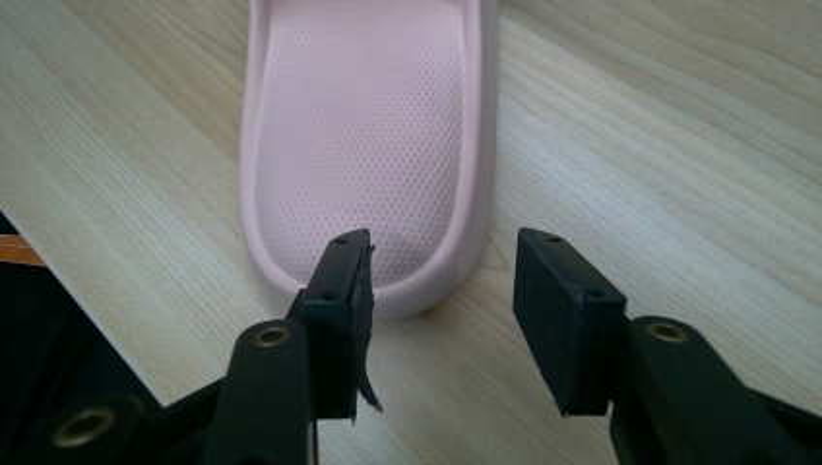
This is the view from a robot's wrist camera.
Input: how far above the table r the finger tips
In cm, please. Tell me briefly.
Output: I'd estimate 4.0 cm.
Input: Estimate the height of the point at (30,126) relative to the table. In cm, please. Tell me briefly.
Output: It's 0.0 cm up.
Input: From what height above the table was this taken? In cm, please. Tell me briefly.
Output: The camera is at 15.1 cm.
